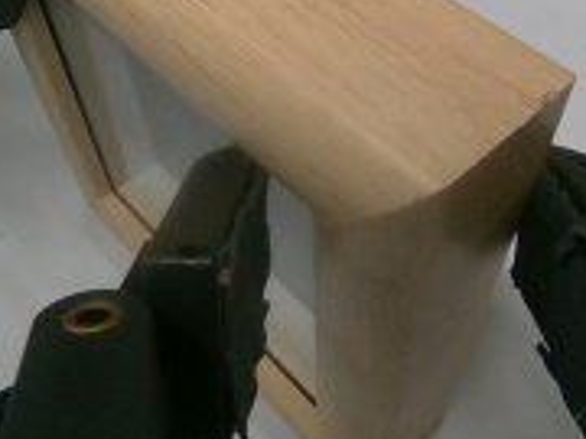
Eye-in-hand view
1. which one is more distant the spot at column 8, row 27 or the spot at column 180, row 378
The spot at column 8, row 27
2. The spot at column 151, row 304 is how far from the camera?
About 7.3 centimetres
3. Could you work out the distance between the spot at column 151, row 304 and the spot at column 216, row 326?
About 0.7 centimetres
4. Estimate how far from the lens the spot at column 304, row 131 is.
About 7.5 centimetres
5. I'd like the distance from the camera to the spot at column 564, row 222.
About 8.3 centimetres
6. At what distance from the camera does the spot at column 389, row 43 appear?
About 8.0 centimetres
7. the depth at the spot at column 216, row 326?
About 7.3 centimetres
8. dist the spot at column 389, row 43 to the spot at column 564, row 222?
About 3.0 centimetres
